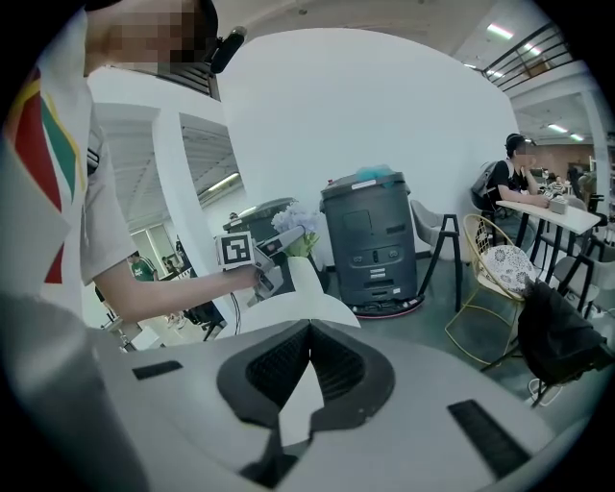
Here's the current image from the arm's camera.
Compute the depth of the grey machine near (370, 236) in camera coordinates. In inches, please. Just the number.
33.7

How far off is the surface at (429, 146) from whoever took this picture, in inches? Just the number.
41.6

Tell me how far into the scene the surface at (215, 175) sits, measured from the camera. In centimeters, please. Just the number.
343.0

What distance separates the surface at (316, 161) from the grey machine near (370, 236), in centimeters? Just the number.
108.7

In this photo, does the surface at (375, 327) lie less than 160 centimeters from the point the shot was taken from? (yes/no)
Yes

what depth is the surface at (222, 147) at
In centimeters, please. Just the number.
243.1

